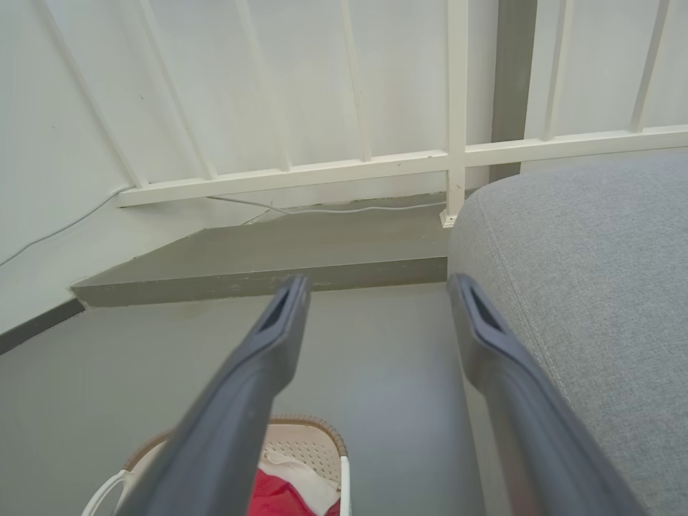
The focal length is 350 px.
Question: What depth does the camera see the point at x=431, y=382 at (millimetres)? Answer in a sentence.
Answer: In this image, the depth of the point at x=431, y=382 is roughly 601 millimetres.

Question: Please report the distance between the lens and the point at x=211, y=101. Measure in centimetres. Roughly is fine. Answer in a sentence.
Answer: The range from the camera to the point at x=211, y=101 is 98 centimetres.

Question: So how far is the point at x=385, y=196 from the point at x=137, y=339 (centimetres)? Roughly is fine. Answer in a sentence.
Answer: The distance separating the point at x=385, y=196 and the point at x=137, y=339 is roughly 75 centimetres.

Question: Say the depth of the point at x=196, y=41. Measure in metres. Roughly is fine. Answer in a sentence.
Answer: The camera is separated from the point at x=196, y=41 by 0.90 metres.

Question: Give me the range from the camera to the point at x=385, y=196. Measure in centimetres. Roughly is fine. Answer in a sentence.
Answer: Measured from the camera, the point at x=385, y=196 is 107 centimetres away.

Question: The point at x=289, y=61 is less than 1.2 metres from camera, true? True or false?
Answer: true

